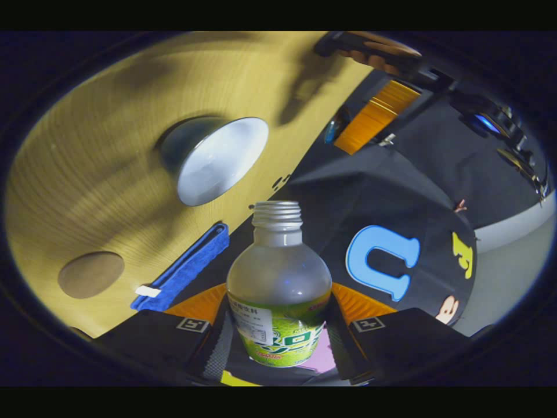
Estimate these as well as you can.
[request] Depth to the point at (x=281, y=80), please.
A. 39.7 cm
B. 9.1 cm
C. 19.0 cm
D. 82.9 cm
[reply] C
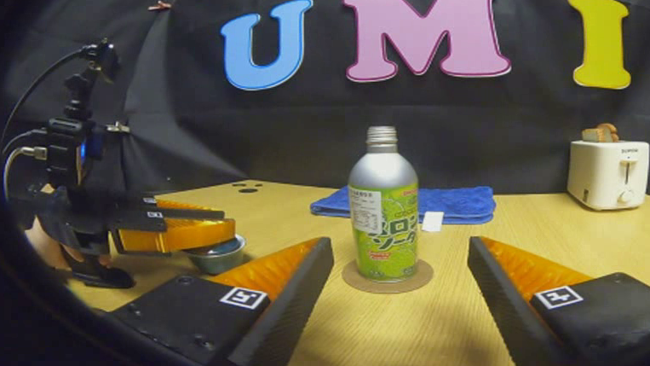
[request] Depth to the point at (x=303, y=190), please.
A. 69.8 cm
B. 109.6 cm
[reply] A
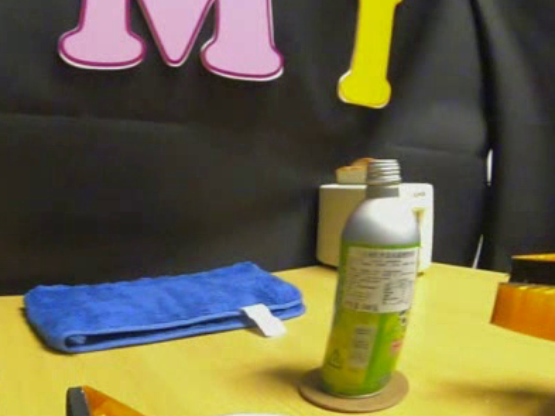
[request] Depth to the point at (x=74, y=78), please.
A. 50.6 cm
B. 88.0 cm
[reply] A
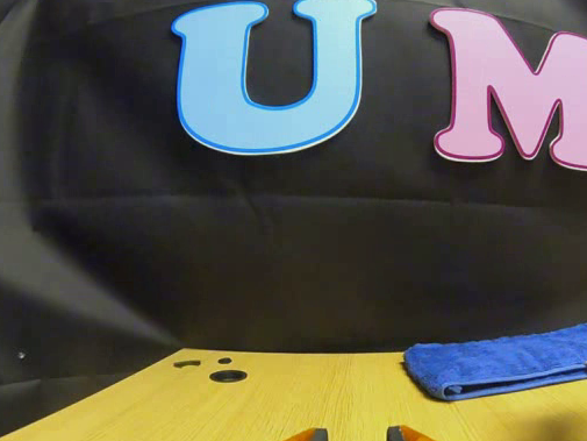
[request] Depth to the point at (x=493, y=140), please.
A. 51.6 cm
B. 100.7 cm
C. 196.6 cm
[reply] A
